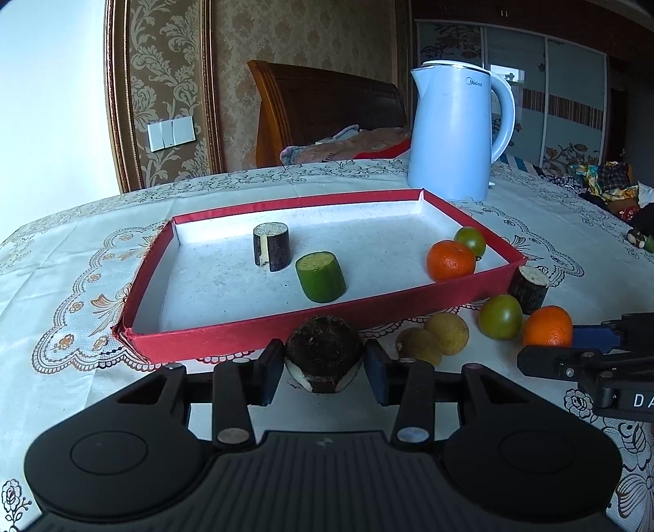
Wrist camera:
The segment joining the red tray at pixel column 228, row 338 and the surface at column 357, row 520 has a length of 15.3 cm.
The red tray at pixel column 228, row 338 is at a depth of 17.7 cm.
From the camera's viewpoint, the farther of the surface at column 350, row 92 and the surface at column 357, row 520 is the surface at column 350, row 92.
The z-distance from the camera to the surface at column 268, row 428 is 14.6 cm.
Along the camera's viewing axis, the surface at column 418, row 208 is 38.6 cm out.
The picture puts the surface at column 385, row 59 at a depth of 212.3 cm.
